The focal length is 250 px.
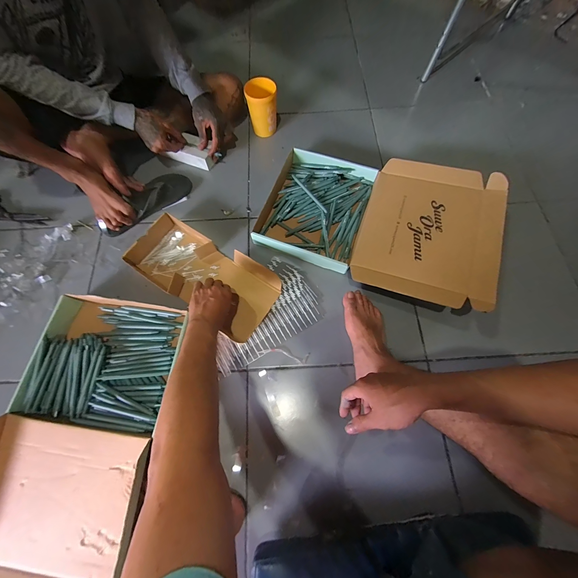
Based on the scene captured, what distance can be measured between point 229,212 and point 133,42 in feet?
1.622

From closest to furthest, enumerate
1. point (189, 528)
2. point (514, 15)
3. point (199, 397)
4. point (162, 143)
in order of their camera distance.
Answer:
point (189, 528), point (199, 397), point (162, 143), point (514, 15)

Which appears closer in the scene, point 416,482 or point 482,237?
point 416,482

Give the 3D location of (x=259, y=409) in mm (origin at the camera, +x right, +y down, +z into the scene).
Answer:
(-63, 260, 540)

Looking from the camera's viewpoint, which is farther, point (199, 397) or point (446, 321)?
point (446, 321)

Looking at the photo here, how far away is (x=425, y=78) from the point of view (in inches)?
32.49

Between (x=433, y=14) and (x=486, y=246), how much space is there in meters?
1.291

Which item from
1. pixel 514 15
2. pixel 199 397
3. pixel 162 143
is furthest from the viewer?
pixel 514 15

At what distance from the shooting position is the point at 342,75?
887 mm

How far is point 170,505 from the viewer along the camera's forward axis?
0.201m

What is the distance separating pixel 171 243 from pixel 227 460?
1.737 ft

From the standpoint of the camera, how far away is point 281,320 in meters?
0.596

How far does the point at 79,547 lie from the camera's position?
0.445 meters

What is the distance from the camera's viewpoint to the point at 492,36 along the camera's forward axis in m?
1.002

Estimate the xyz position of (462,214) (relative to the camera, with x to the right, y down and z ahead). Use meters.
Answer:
(0.410, -0.177, 0.590)

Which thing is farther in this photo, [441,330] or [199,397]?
[441,330]

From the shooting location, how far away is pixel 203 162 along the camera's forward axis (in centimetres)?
72.9

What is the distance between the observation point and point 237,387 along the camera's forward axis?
1.804 ft

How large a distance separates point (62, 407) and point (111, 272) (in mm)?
308

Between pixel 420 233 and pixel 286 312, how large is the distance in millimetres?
371

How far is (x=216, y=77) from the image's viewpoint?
2.278 ft

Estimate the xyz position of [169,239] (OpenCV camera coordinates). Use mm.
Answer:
(-321, -133, 670)

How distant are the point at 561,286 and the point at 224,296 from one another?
808 millimetres
